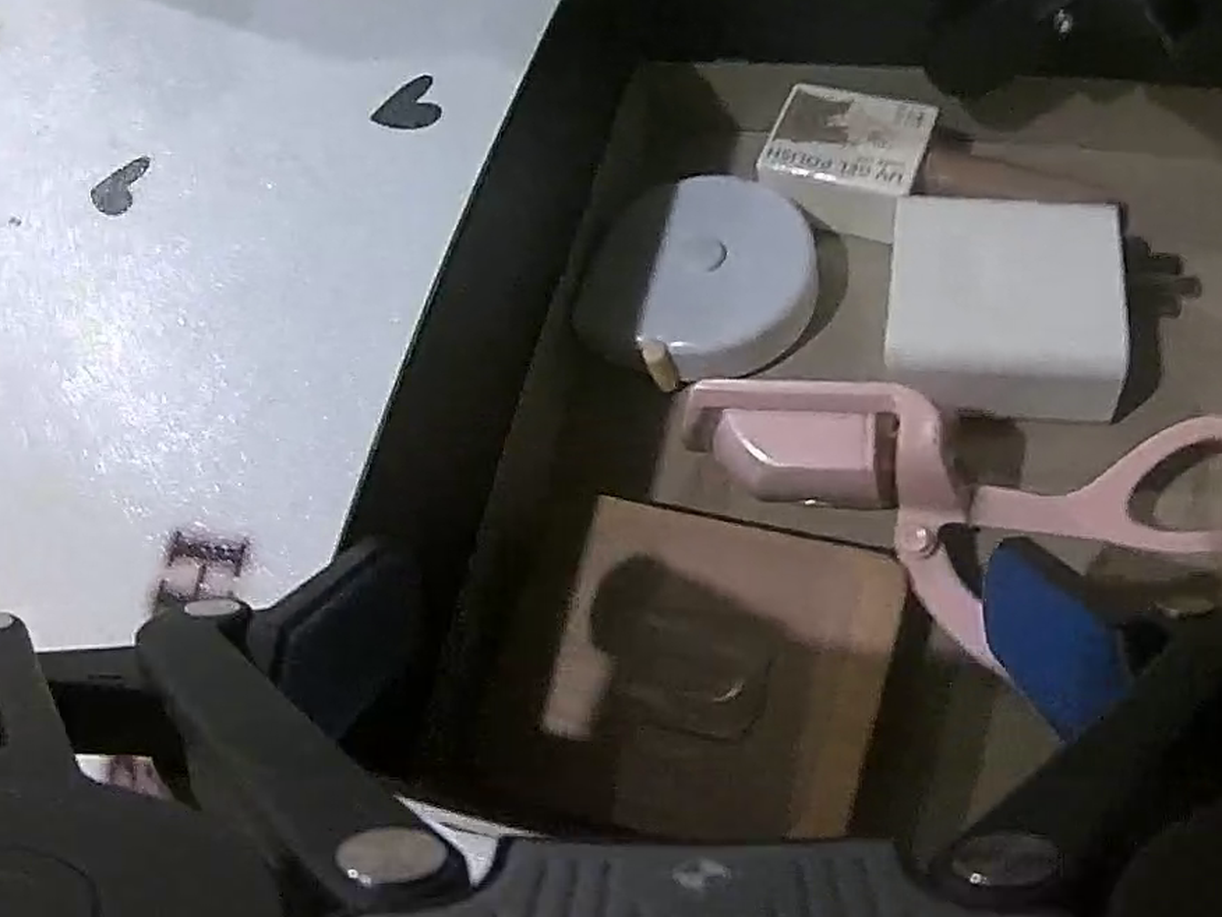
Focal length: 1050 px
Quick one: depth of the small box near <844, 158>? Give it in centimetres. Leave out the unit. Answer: 24
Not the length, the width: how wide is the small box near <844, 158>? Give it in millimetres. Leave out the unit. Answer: 37
